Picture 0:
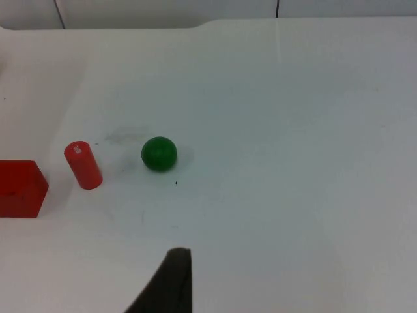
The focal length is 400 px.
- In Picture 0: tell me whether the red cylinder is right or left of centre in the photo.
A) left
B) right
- A
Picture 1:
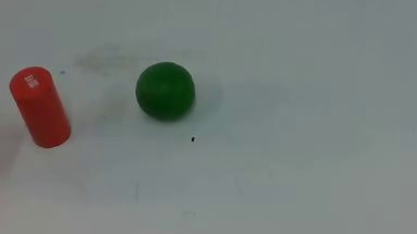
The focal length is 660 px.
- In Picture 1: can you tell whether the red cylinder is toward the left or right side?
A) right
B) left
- B
